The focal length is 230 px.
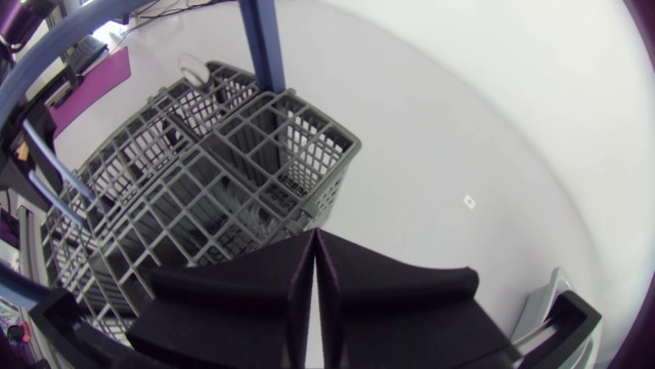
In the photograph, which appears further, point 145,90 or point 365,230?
point 145,90

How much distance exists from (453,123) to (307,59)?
0.273 metres

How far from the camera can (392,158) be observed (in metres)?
0.280

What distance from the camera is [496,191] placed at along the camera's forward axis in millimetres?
268

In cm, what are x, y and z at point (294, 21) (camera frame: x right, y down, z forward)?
(-5.8, -36.9, 47.8)

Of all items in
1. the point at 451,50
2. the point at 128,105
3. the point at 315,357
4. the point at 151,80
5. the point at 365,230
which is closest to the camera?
the point at 315,357

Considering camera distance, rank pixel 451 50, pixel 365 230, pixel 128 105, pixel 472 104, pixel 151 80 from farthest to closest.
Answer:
1. pixel 451 50
2. pixel 472 104
3. pixel 151 80
4. pixel 128 105
5. pixel 365 230

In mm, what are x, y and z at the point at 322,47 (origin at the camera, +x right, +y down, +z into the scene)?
(9, -244, 409)

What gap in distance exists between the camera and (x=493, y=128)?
1.122 feet

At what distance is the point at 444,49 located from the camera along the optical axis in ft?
1.337

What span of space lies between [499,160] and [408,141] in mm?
182

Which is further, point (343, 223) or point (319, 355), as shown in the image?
point (343, 223)

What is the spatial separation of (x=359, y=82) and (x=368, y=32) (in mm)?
228

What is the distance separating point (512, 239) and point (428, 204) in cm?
15.2

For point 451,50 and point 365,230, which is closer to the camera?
point 365,230

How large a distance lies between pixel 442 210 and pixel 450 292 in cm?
24.3

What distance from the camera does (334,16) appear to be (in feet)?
1.676

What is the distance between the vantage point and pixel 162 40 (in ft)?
1.407

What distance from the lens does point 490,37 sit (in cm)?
30.3

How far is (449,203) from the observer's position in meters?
0.252

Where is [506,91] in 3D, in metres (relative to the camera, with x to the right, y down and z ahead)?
(0.386, -0.166, 0.341)

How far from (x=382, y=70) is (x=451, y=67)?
19.1 centimetres

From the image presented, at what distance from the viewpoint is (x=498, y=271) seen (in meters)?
0.207
